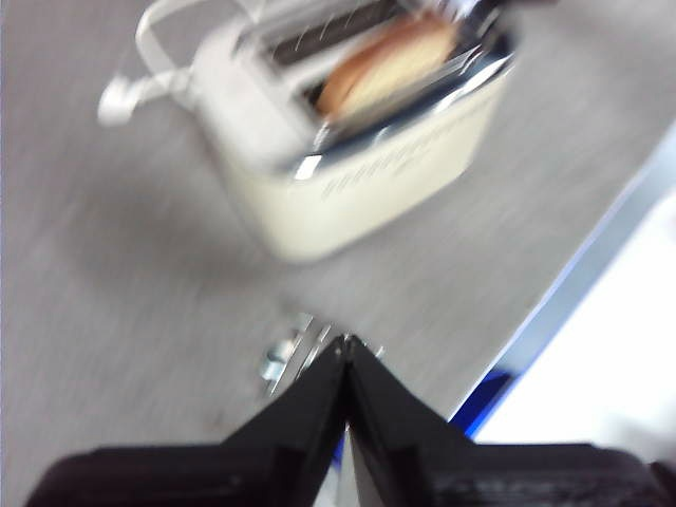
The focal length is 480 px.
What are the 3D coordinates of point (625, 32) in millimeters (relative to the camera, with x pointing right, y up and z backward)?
(375, 298, -644)

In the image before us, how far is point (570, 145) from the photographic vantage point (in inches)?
22.28

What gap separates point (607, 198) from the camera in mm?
538

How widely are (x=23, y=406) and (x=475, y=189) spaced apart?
49.4 centimetres

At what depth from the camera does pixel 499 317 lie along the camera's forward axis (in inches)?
18.83

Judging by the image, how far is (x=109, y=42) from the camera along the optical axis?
604 mm

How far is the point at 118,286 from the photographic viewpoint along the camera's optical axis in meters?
0.479

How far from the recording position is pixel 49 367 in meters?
0.446

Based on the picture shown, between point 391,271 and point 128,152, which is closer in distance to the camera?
point 391,271

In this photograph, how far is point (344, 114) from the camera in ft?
1.113

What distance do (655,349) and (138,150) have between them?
1.900 ft

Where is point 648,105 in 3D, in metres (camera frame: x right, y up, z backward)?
(0.372, 0.184, -0.593)

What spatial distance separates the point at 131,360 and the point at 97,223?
155 mm

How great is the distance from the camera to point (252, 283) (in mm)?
484

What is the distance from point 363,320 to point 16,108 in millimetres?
473

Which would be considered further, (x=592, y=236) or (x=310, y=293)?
(x=592, y=236)

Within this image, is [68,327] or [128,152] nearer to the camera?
[68,327]
